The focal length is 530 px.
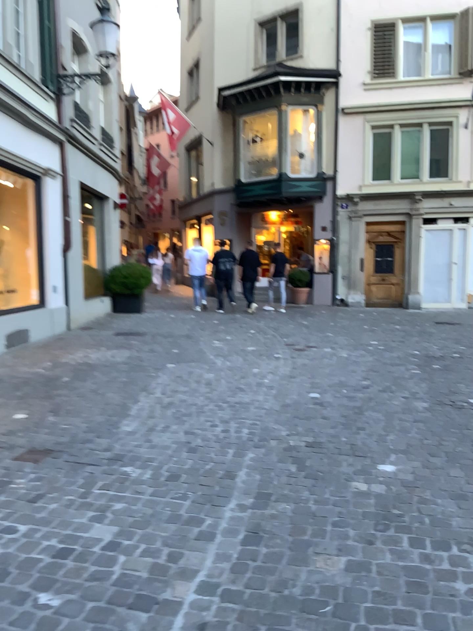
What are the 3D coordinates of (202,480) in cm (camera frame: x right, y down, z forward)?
(-19, 96, 292)

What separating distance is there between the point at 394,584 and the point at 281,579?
0.43 metres

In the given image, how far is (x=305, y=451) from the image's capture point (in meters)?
3.34

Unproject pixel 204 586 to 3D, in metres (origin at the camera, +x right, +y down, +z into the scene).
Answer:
(-0.12, 1.06, 2.01)

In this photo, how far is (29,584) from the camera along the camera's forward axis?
1996mm

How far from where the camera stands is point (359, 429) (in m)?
3.74

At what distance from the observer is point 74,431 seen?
12.0ft

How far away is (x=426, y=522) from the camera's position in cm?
241

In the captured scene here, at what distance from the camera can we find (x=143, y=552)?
2223mm

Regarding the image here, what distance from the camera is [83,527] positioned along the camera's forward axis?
2.41 meters

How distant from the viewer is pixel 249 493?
2.77 meters

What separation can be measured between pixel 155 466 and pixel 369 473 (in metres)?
1.24

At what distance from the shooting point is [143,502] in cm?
265

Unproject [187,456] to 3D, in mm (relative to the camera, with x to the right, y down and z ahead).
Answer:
(-300, 918, 3270)

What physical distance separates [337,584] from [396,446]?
5.05 feet
